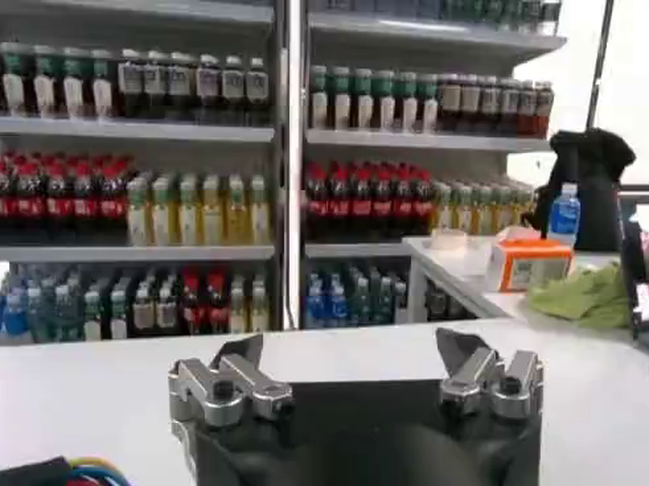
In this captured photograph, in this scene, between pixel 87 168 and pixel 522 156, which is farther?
pixel 522 156

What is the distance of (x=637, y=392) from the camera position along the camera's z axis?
516mm

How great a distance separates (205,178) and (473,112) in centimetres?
91.3

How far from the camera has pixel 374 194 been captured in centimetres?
145.1

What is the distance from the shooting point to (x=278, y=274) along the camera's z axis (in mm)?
1364

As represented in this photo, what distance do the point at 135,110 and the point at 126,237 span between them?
38.0 centimetres

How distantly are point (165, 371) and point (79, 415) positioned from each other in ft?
0.34

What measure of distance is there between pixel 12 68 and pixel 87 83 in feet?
0.62

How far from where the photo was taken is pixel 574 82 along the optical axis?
201.8 centimetres

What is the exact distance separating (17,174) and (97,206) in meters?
0.23

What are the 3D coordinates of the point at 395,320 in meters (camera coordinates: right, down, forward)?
(0.253, 0.272, 1.528)

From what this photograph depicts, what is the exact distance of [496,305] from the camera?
0.79 m

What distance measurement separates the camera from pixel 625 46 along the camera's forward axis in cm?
210.5

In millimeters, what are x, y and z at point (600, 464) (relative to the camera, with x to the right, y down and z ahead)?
(263, 210, 397)

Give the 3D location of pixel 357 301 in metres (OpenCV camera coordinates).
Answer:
(0.114, 0.201, 1.486)

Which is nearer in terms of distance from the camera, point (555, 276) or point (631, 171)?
point (555, 276)

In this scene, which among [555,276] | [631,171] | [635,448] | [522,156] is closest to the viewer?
[635,448]

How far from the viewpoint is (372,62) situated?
5.395ft

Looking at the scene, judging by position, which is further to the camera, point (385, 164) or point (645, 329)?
point (385, 164)

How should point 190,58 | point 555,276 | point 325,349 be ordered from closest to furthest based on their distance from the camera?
point 325,349, point 555,276, point 190,58

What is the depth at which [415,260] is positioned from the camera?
4.230 ft

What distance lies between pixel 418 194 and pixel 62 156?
120.0 cm

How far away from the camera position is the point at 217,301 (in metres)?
1.41
